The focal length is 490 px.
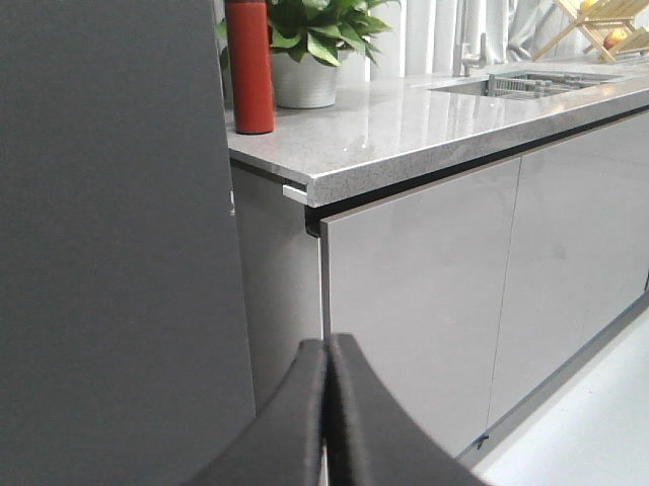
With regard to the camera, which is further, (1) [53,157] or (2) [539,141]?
(2) [539,141]

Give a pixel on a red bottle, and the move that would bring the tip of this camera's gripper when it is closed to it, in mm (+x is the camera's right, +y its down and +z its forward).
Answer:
[249, 66], offset (-131, -307, 708)

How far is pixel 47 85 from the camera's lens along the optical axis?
0.405 metres

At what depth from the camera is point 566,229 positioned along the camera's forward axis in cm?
125.6

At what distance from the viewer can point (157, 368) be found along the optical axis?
53.7 cm

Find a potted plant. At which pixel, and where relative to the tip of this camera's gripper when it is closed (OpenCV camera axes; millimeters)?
(308, 46), offset (-39, -392, 844)

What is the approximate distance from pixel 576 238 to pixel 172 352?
113.5 cm

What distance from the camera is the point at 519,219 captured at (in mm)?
1068

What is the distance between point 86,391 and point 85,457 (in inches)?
2.91

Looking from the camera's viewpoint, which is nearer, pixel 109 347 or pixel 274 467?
pixel 274 467

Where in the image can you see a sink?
(526,81)

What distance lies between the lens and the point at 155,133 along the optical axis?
47.1 cm

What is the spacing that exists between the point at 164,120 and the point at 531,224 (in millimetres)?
892

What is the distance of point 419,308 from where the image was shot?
902 millimetres

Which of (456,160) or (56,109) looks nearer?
(56,109)

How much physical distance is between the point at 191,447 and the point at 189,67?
1.401 ft

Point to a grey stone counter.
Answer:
[406, 122]

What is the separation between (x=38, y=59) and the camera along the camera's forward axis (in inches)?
15.45

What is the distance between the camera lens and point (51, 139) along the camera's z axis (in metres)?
0.420

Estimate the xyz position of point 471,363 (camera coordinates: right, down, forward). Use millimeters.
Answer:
(320, 295, 1119)

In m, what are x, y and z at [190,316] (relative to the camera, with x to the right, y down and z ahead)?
(-0.153, 0.093, 0.549)
